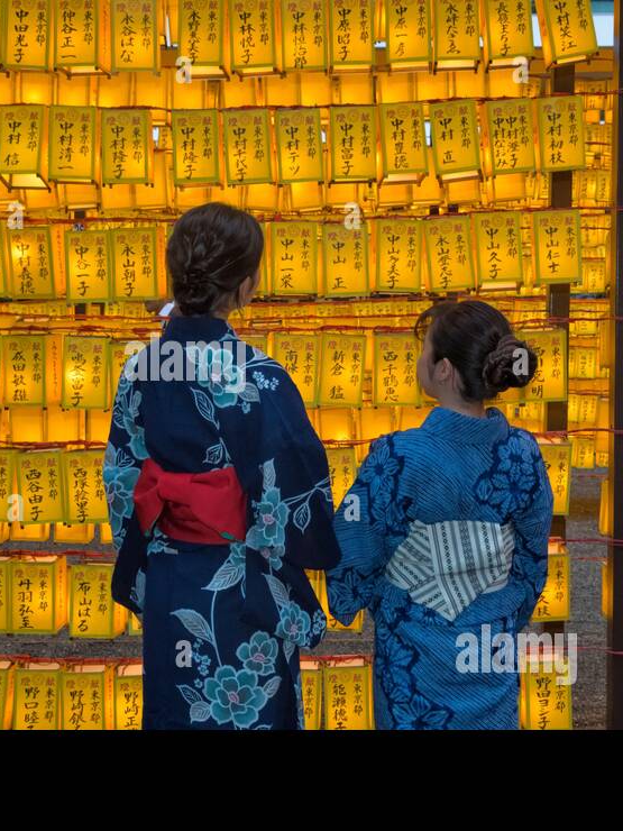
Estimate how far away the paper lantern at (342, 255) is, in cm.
335.2
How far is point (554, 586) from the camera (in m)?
3.424
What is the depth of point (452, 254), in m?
3.344
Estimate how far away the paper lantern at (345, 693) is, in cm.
348.6
